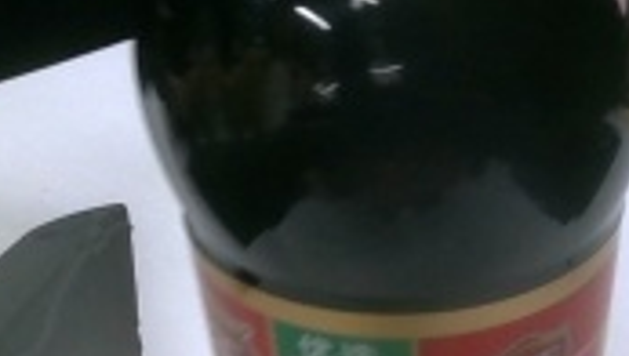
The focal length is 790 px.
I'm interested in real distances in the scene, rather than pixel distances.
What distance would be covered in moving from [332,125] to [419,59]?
0.036 ft

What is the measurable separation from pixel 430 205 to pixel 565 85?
19 mm

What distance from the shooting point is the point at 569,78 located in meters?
0.081

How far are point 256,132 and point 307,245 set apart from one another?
0.014 m

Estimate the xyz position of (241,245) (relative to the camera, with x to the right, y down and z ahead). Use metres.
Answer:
(-0.008, 0.008, 0.095)

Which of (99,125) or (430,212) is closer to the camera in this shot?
(430,212)

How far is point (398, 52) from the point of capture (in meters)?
0.078

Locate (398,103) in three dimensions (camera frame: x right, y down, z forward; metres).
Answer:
(0.008, -0.007, 0.079)

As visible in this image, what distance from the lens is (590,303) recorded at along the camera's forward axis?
10.1cm

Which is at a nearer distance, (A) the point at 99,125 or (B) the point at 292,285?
(B) the point at 292,285

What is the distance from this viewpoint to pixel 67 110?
0.484m

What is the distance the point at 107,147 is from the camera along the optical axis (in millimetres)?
436

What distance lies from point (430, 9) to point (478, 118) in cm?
1.2

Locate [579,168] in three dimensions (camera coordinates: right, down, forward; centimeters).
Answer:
(3.0, -0.1, 8.6)

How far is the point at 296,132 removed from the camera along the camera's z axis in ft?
0.269

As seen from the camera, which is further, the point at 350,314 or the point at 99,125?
the point at 99,125

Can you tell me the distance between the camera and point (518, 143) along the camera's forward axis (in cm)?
8.1

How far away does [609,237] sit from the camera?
0.100 metres

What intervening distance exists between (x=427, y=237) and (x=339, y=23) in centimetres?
2.5

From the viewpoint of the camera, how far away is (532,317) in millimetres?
95
